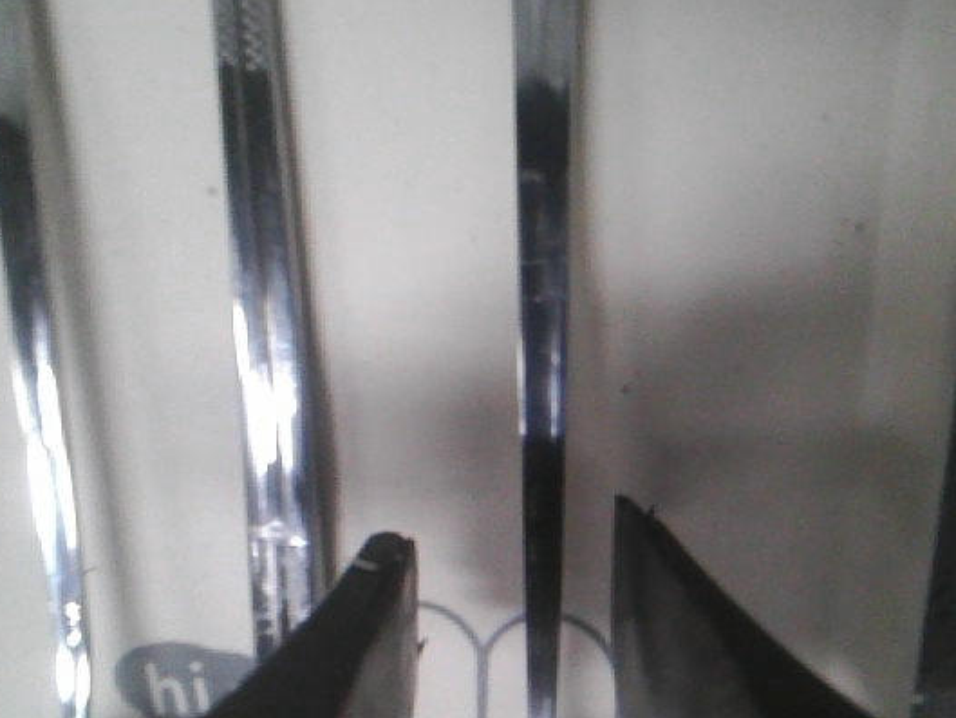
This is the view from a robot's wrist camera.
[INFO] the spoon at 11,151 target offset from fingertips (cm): 8.1 left, 5.1 up, 4.5 forward
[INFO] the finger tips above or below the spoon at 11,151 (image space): below
